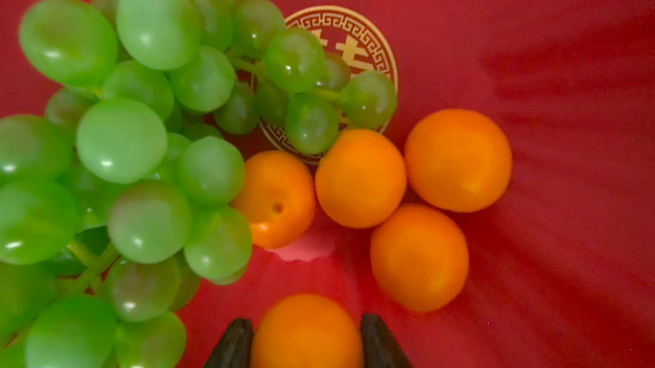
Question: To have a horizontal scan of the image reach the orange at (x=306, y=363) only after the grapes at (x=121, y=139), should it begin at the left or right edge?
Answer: Left

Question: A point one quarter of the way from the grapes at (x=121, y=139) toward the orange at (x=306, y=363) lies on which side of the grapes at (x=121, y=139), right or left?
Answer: Right

